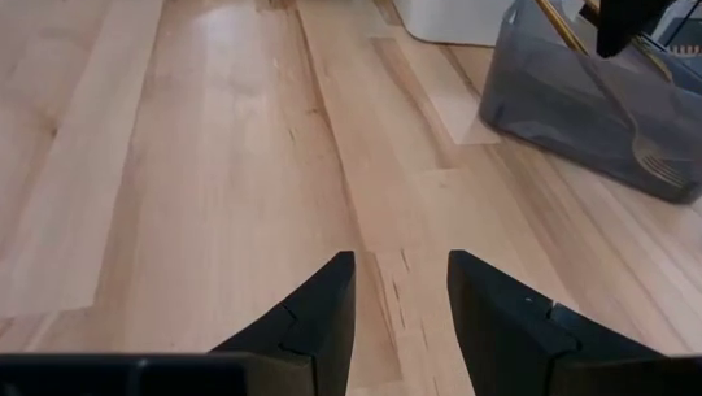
Quick one: the grey-brown bin at (605, 94) nearer the lens than the spot at pixel (196, 98)?
=> Yep.
distance the grey-brown bin at (605, 94) and the spot at pixel (196, 98)
=> 29 cm.
Estimate the real-world distance between the spot at pixel (409, 356) and the spot at pixel (92, 56).
=> 34 cm.
If you measured from the camera, would the spot at pixel (409, 356) or the spot at pixel (317, 44) be closer?
=> The spot at pixel (409, 356).
From the spot at pixel (317, 44), how far is the spot at pixel (288, 321)?
=> 38 cm.
Quick one: depth of the spot at pixel (92, 56)?
=> 35 cm.
How much distance lies between the spot at pixel (175, 0) and the spot at pixel (293, 138), point to point?
=> 25 cm.
